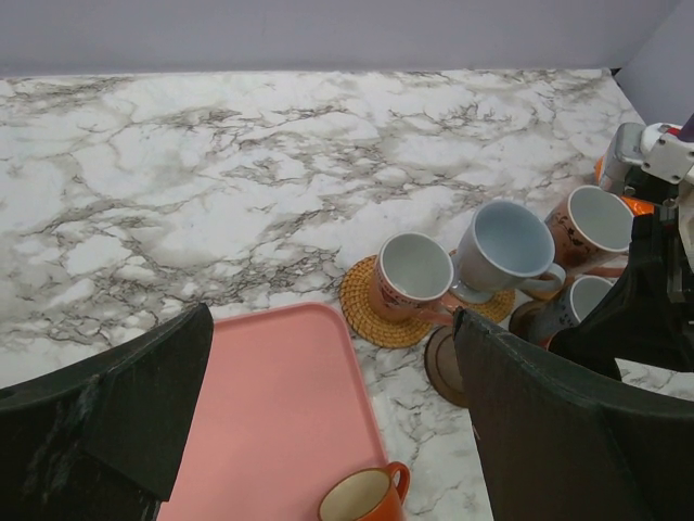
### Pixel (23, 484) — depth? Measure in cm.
7 cm.

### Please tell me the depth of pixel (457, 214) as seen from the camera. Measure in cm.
54 cm.

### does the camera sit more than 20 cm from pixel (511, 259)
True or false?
True.

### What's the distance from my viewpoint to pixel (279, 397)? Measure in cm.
39 cm.

